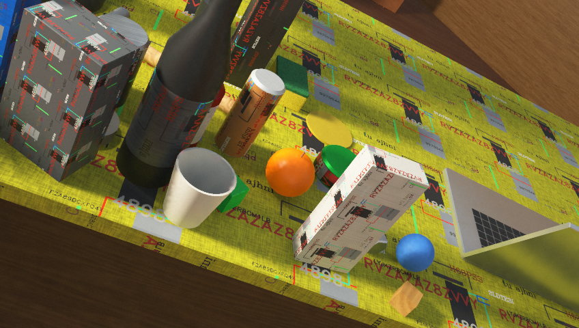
Relative to the camera, the box located at (63, 85) sits at a depth of 59.3 cm.
Between the ball located at (415, 252) and pixel (509, 238), the one closer to the camera is the ball located at (415, 252).
The distance between the lens and the cup located at (203, 177) is 72.8 cm.
distance from the ball located at (415, 252) to the coaster located at (328, 129) is roughly 29.8 cm
Comparing pixel (185, 76) and the coaster located at (328, 129), the more distant object is the coaster located at (328, 129).
By my estimate, pixel (339, 292) is 76.3 cm from the camera.
The z-distance from the camera to pixel (178, 193) is 67.0 cm.
By my estimate, pixel (205, 225) is 72.8 cm from the camera.
